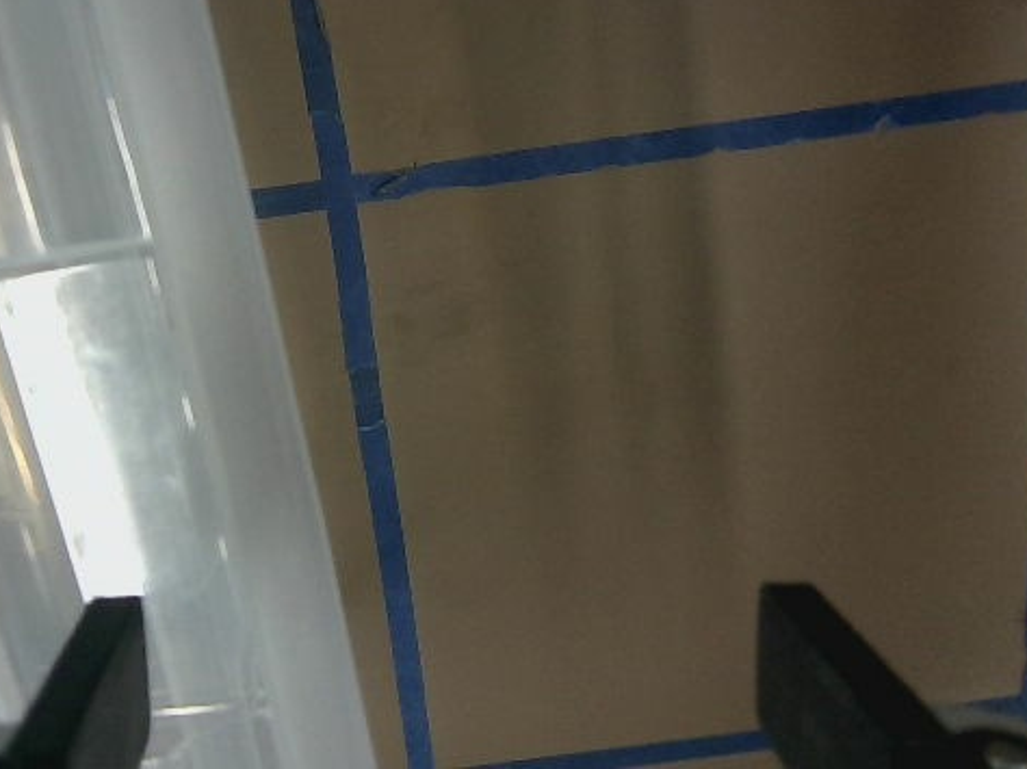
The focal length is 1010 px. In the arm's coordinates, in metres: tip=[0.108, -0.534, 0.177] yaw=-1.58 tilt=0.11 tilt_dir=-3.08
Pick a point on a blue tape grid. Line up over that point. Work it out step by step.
Blue tape grid: at (334, 196)
Going straight down, the gripper lands at: (401, 302)
Error right in the picture: about -0.021 m
Error up in the picture: about 0.037 m
Picture right, in the arm's axes = (cos(yaw), sin(yaw)) = (cos(-1.58), sin(-1.58)) = (-0.009, -1.000)
Picture up, in the arm's axes = (-sin(yaw), cos(yaw)) = (1.000, -0.009)
Move = error right * picture right + error up * picture up = -0.021 * (-0.009, -1.000) + 0.037 * (1.000, -0.009) = (0.037, 0.021) m
Goal = tip + move = (0.108, -0.534) + (0.037, 0.021) = (0.145, -0.513) m
Distance to move = sqrt(0.037^2 + 0.021^2) = 0.043 m
Lined up already (within 0.02 m)? 0.043 >= 0.02, so no
